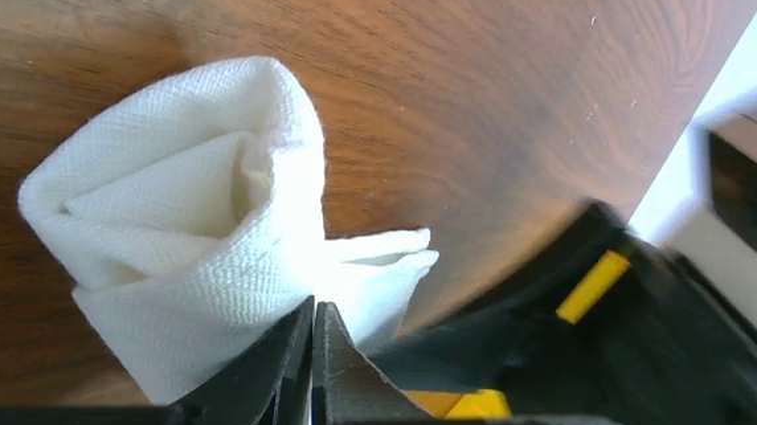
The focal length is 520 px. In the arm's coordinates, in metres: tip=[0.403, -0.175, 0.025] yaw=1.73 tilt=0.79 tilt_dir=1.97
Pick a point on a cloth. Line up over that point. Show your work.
Cloth: pixel (179, 205)
Spot straight below the gripper: (279, 282)
Gap right in the image ≈ -0.031 m
Gap up in the image ≈ 0.052 m
Image right, in the arm's axes = (cos(yaw), sin(yaw)) = (cos(1.73), sin(1.73)) = (-0.159, 0.987)
Image up, in the arm's axes = (-sin(yaw), cos(yaw)) = (-0.987, -0.159)
Move = gap right × image right + gap up × image up = -0.031 × (-0.159, 0.987) + 0.052 × (-0.987, -0.159) = (-0.046, -0.039) m
Goal = tip + move = (0.403, -0.175) + (-0.046, -0.039) = (0.357, -0.214) m
Length of the move = √((-0.046)² + (-0.039)²) = 0.060 m
Lined up to begin with (within 0.02 m)? 0.060 ≥ 0.02, so no
